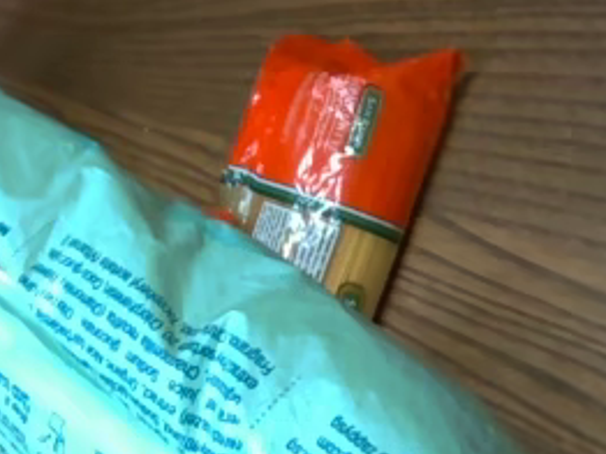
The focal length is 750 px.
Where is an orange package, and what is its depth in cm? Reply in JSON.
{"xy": [345, 112], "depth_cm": 25.6}
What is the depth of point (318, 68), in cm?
26.9
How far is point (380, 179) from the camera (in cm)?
25.8
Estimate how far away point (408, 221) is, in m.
0.273
